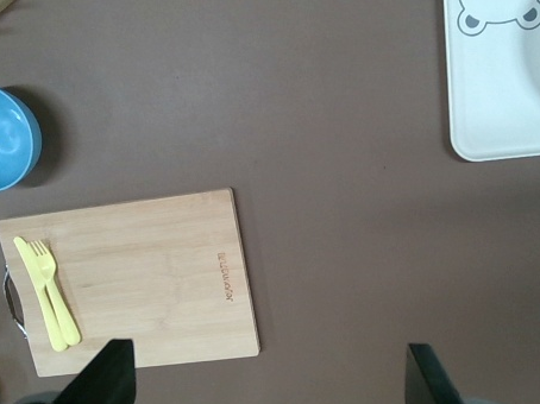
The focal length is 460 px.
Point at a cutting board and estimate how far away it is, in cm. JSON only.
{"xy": [151, 273], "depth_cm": 62.6}
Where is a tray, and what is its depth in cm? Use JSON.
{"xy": [512, 107], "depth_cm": 57.4}
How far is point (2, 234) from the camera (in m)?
0.628
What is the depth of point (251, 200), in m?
0.613
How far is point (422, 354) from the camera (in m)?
0.139
